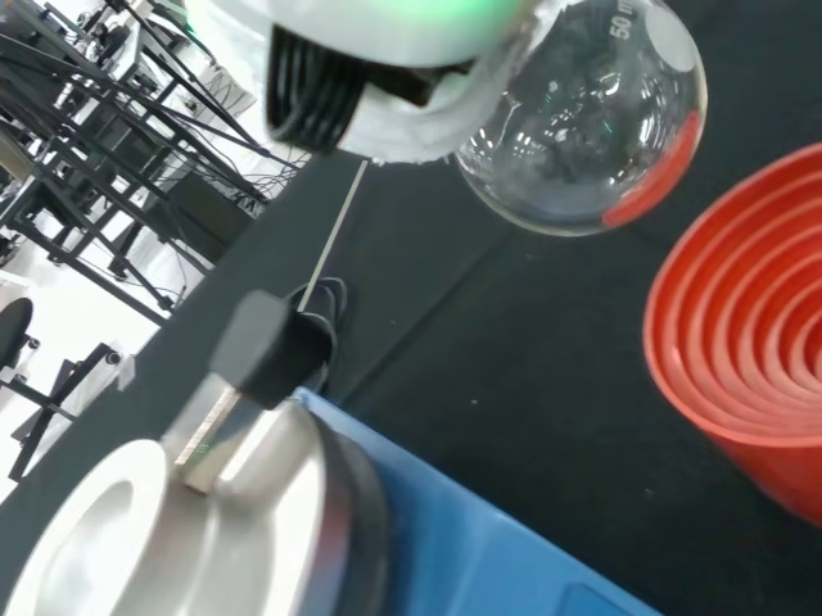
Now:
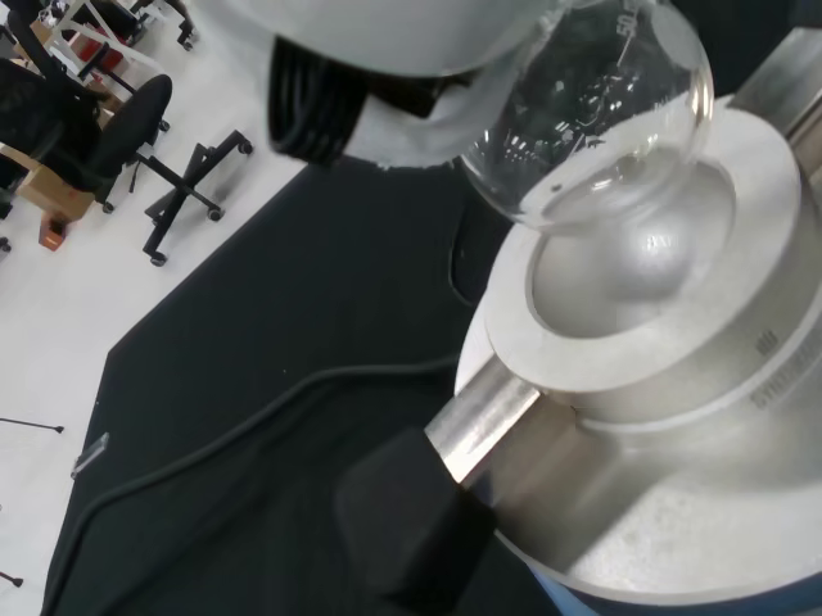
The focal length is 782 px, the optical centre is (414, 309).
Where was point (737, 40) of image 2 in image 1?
[367, 295]
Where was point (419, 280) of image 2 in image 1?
hidden
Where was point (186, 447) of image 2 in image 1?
out of view
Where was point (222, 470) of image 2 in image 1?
out of view
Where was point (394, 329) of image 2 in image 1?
hidden
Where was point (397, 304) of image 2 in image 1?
hidden
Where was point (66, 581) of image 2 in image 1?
out of view
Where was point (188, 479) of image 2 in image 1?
out of view
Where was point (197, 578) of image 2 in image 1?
out of view
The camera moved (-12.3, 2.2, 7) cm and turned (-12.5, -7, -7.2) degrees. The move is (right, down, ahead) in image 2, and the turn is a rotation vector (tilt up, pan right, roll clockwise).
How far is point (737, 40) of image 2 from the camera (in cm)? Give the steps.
Same point in image 1: (367, 295)
Lens distortion: small
Corrected for the turn = (367, 295) rotated by (12.5, 7, 7.2) degrees = (476, 121)
Parallax in x = 476 - 737 = -261 px
Pixels from centre = 476 - 414 = 62 px
Depth = (focal length · move right - pixels from centre · move ahead) / parallax = (782 · (-12.3) - 62 · 7) / (-261) = (-9618.6 - 434) / (-261) = -10052.6 / (-261) = 38.5 cm
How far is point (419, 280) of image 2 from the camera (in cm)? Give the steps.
Same point in image 1: hidden, so can't triangulate
Estimated depth ≈ 46.1 cm
